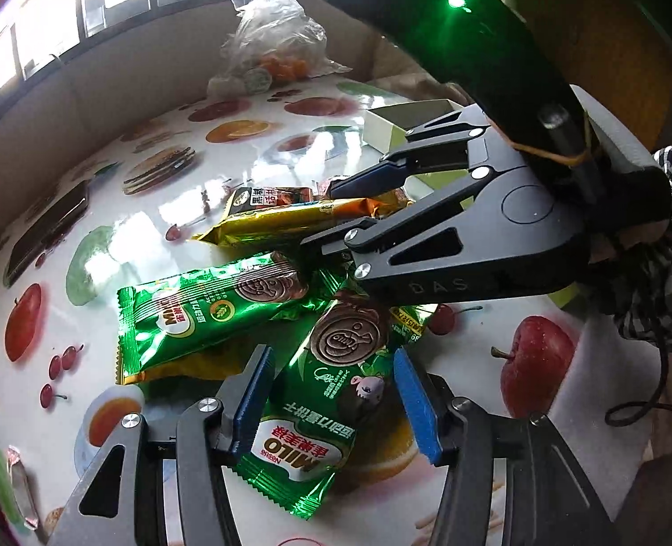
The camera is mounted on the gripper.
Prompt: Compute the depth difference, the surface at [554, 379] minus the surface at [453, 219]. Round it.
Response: 5 cm

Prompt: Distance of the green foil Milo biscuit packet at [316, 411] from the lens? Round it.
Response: 11 cm

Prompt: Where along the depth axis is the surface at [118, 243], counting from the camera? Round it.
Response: 18 cm

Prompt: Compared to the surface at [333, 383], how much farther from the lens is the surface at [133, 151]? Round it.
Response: 17 cm

